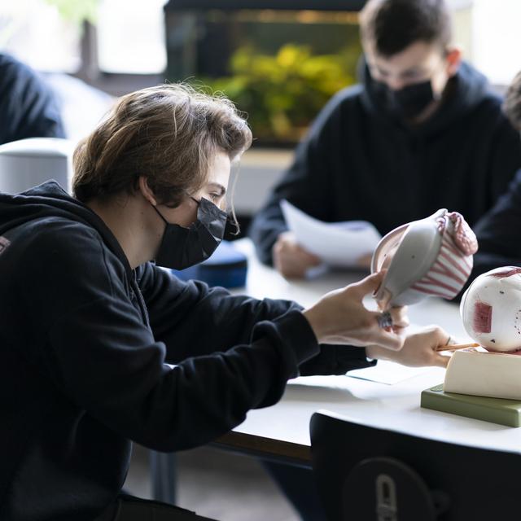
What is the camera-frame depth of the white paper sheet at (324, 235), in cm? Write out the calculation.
Edges: (281, 212), (380, 239)
Physical span across the view ≈ 19.8 cm
Span in the image = √((380 − 281)² + (239 − 212)²) = 103 px
Focal length ≈ 1510 px
Depth = focal length × physical span ÷ span in the image = 1510 × 19.8 ÷ 103 = 290.3 cm
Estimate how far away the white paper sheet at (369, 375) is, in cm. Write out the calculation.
Edges: (295, 379), (430, 373)
Physical span across the view ≈ 20.7 cm
Span in the image = √((430 − 295)² + (379 − 373)²) = 135 px
Depth = focal length × physical span ÷ span in the image = 1510 × 20.7 ÷ 135 = 231.5 cm
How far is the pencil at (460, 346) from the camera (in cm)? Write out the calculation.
Edges: (437, 348), (479, 346)
Physical span across the view ≈ 6.3 cm
Span in the image = √((479 − 437)² + (348 − 346)²) = 42 px
Depth = focal length × physical span ÷ span in the image = 1510 × 6.3 ÷ 42 = 226.5 cm
